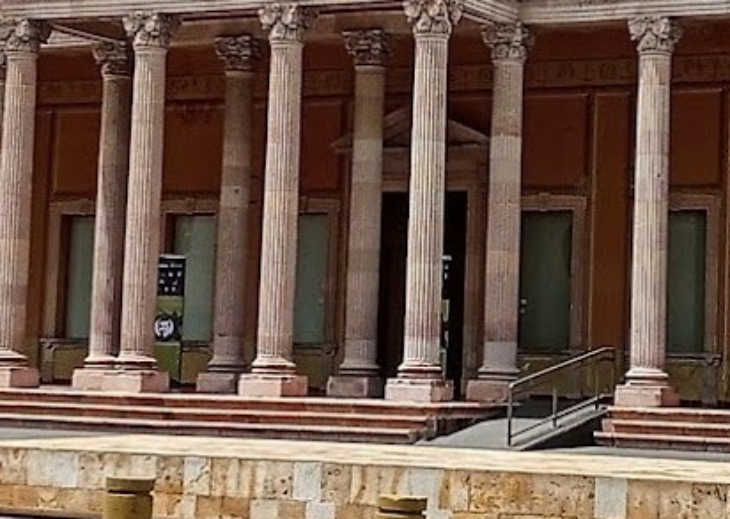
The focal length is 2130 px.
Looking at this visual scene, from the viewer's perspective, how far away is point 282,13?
2986cm

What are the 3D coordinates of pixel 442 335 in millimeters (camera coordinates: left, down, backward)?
(-1107, 1090, -30606)

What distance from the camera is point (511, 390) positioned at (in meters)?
28.2

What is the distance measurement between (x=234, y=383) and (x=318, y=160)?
5061mm

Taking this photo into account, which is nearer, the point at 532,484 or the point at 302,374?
the point at 532,484

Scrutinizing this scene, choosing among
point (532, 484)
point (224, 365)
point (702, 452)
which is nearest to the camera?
point (532, 484)

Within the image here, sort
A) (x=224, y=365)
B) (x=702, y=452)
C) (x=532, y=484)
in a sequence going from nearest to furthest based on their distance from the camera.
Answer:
(x=532, y=484), (x=702, y=452), (x=224, y=365)

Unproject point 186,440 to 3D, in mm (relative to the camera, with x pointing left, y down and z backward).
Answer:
(1840, 1863, -22117)

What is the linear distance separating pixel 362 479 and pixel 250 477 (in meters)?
1.10

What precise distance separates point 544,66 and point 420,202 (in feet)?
18.1

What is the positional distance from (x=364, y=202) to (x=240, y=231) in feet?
8.85

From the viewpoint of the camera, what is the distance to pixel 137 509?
1500 cm

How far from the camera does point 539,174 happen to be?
3379cm

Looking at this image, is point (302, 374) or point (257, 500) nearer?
point (257, 500)

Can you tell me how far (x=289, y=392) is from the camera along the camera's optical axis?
30.1 m

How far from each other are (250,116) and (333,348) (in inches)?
163

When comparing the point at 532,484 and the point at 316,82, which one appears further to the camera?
the point at 316,82

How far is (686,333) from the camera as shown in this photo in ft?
106

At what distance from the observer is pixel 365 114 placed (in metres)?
31.3

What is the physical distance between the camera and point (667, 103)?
2923 cm

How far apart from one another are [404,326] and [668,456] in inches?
213

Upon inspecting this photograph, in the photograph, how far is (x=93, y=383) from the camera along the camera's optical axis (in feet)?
103

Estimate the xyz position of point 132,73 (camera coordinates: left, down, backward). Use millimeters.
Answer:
(3656, -2918, -33275)
